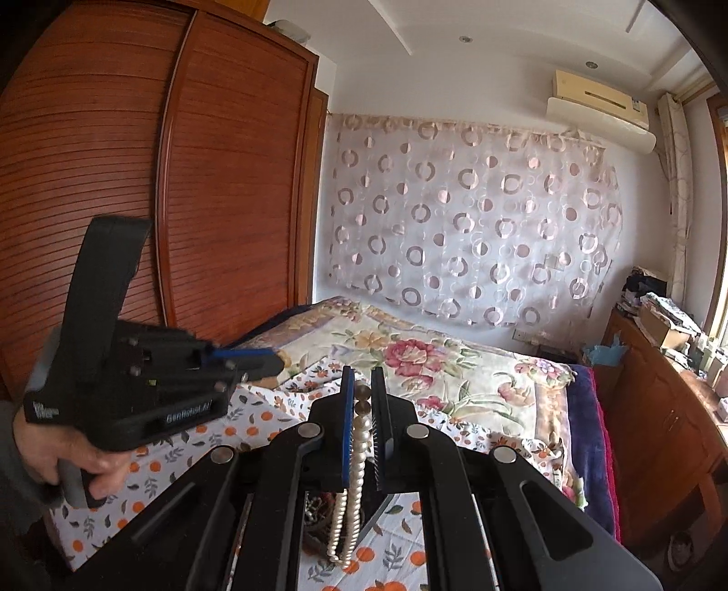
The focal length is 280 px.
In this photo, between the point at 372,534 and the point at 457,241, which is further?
the point at 457,241

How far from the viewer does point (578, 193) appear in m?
1.38

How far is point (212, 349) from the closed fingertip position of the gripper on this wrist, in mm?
116

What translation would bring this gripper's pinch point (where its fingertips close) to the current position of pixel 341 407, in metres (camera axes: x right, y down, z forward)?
(-0.008, -0.002, -0.037)

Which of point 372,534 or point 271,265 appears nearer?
point 372,534

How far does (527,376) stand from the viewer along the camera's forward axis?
3.423ft

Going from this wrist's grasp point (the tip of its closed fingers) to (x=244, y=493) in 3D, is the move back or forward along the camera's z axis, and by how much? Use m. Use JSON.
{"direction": "back", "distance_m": 0.069}

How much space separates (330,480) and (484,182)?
204.1cm

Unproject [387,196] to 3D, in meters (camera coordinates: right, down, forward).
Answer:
(0.188, -0.842, 2.027)

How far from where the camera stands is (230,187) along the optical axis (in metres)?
0.92

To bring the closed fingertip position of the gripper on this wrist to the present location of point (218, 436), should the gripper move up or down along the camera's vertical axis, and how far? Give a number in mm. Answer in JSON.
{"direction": "down", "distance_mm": 171}

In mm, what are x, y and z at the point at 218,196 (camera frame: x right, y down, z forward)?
(-534, -409, 882)

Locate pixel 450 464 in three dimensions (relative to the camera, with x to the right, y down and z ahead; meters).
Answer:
(0.023, 0.041, 0.062)

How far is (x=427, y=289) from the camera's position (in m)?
2.11

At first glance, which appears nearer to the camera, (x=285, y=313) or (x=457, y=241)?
(x=285, y=313)

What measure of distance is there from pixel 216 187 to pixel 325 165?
4.992ft

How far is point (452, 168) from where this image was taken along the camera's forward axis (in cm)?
175.0

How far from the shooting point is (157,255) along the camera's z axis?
0.72m

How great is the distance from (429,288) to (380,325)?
0.83m

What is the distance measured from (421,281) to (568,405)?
1.44 metres

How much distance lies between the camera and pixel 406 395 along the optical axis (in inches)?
36.96

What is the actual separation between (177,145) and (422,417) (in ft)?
3.90

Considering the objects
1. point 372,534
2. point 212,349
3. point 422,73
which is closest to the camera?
point 212,349

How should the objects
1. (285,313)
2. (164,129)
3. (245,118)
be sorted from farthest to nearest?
1. (285,313)
2. (245,118)
3. (164,129)

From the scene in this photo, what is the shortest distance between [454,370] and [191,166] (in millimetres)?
1260

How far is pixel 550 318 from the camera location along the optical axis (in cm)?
169.8

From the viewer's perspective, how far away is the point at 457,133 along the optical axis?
1.65 m
